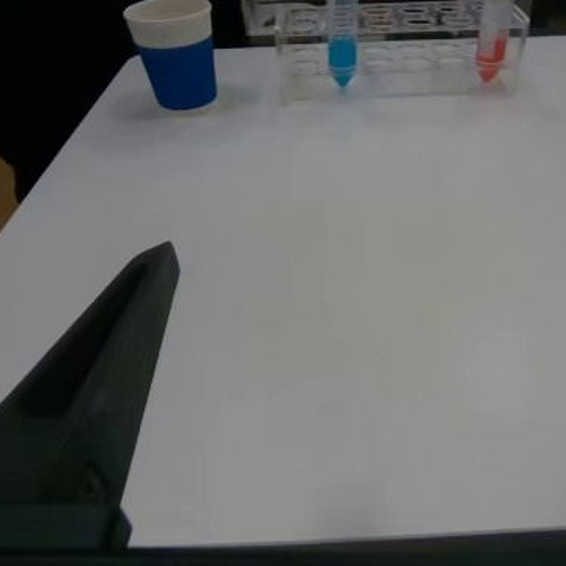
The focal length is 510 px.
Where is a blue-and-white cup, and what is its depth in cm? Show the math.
Pixel: (183, 38)
Opposite edges: (141, 56), (213, 52)
Size in the image = √((213 − 141)² + (56 − 52)²) = 72 px
Actual size ≈ 6.4 cm
Distance = focal length × actual size / size in the image = 510 × 6.4 / 72 = 45.3 cm
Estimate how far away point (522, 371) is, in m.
0.264
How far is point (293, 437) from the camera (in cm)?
23.9
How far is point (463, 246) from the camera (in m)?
0.339
